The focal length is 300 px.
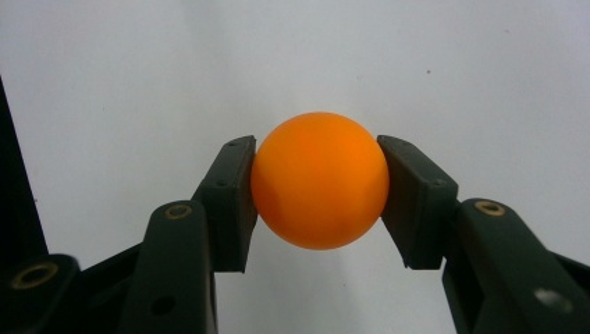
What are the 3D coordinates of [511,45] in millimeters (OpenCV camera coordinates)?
(146, -82, 202)

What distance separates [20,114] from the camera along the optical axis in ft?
0.729

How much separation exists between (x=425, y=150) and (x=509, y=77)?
0.076 m

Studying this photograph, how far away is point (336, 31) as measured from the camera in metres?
0.212

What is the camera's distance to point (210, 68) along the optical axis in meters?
0.216

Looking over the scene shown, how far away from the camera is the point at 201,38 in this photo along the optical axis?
0.218m

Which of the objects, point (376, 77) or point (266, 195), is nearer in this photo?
point (266, 195)

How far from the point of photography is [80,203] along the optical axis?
213mm

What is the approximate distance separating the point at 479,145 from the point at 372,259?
10.3 centimetres

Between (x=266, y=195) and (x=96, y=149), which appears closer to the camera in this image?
(x=266, y=195)

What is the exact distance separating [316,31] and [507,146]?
150mm

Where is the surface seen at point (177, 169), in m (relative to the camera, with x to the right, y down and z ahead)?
(-0.082, 0.002, 0.211)

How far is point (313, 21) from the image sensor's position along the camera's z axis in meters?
0.214

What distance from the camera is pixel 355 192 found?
0.086 meters

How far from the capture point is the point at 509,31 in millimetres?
203

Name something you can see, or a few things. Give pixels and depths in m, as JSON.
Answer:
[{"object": "white desk", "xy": [138, 68], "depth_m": 0.220}, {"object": "smooth orange ball", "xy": [319, 180], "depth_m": 0.086}]

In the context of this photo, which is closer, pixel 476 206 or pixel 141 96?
pixel 476 206

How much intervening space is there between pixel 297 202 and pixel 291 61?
0.496 ft
